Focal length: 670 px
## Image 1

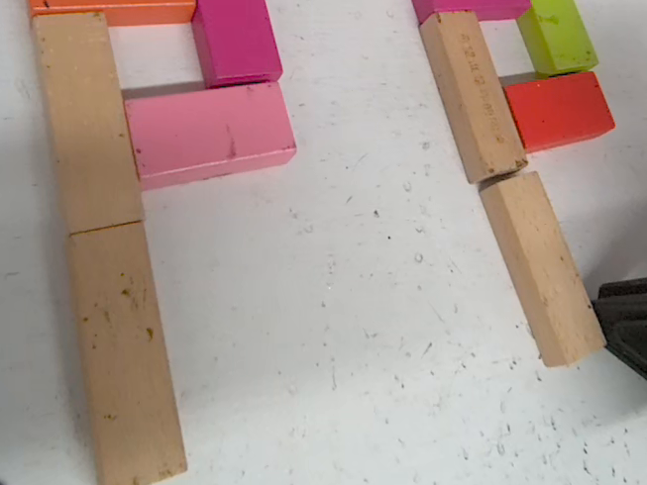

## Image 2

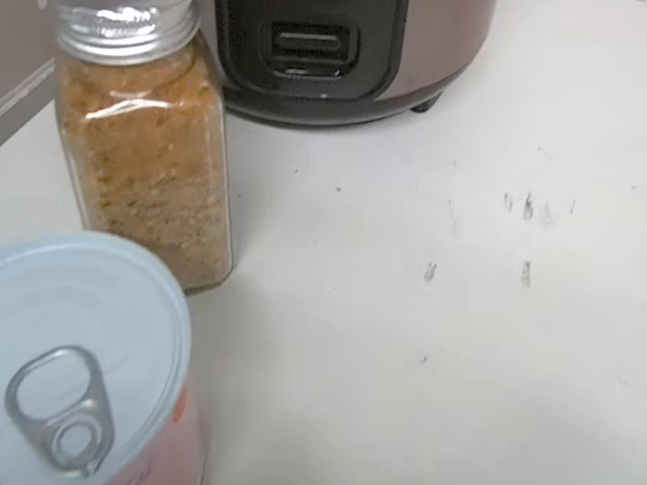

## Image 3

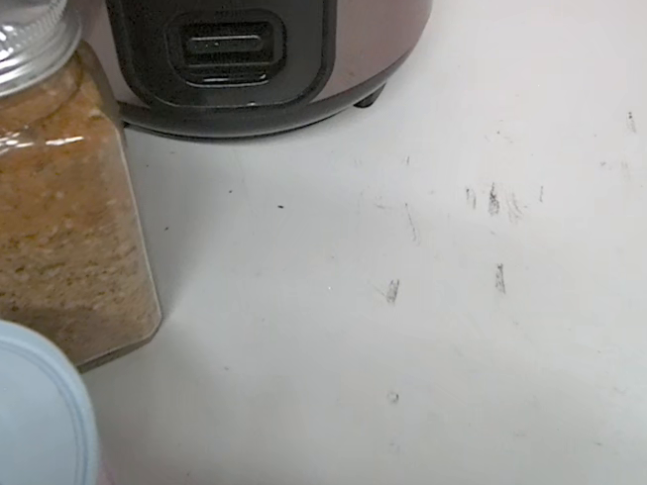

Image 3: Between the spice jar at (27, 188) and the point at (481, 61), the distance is 23.7 cm.
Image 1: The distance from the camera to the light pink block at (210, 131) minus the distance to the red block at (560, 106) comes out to -7.1 cm.
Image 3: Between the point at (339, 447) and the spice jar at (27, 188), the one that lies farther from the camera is the point at (339, 447).
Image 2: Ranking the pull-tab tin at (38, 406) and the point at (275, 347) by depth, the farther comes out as the point at (275, 347).
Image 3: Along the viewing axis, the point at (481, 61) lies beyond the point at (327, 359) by 10.3 cm.
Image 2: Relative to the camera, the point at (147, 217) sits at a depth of 22.3 cm.
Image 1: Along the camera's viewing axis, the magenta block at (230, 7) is 25.7 cm out.
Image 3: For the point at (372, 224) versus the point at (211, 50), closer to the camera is the point at (211, 50).
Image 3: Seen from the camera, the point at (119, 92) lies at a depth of 23.3 cm.
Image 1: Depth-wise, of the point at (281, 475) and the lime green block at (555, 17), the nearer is the point at (281, 475).
